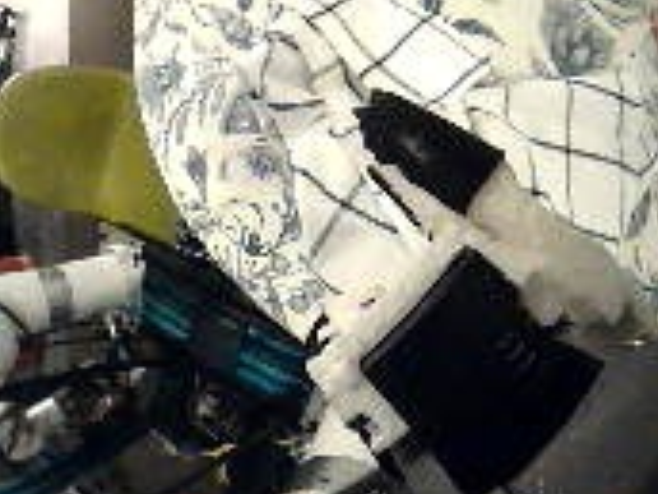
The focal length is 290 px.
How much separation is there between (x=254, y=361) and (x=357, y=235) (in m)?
0.302

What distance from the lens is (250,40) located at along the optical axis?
0.248 m

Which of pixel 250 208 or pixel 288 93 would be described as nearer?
pixel 288 93

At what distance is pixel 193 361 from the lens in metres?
0.429

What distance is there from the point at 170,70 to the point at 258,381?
0.443 metres

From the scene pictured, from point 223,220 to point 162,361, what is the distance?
294 millimetres

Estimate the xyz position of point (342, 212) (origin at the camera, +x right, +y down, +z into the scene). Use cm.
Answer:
(0.8, -2.0, 17.5)

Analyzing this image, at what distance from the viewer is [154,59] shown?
28.1cm

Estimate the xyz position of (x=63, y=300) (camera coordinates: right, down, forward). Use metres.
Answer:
(-0.377, 0.097, 0.308)

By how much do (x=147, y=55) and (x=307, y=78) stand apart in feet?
0.933

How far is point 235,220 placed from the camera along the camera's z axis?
29.1 cm

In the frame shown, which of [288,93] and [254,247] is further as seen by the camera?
[254,247]

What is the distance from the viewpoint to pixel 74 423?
356 millimetres

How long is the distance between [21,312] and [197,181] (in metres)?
0.314

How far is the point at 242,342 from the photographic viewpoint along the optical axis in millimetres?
394

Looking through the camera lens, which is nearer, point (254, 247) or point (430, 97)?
point (430, 97)

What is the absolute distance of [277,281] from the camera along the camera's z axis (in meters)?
0.291

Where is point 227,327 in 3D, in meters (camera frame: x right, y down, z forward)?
(-0.138, 0.119, 0.395)

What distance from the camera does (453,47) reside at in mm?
178

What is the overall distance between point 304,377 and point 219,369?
0.137 metres

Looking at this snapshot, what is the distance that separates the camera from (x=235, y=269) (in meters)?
0.302
